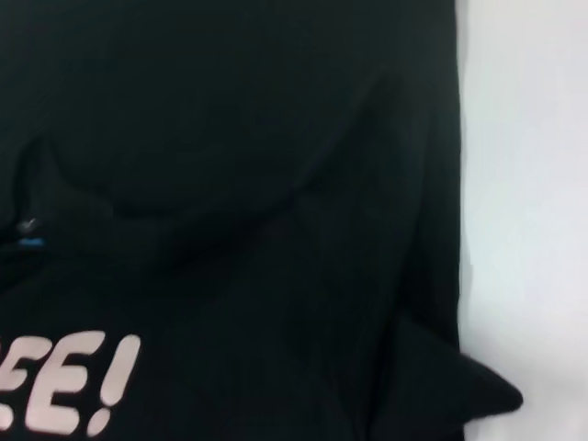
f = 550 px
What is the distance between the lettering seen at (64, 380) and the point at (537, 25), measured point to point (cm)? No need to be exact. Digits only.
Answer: 31
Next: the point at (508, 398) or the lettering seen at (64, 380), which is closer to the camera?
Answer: point at (508, 398)
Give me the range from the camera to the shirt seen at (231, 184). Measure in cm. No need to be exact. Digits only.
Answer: 32
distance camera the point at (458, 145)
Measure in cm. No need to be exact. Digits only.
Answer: 28
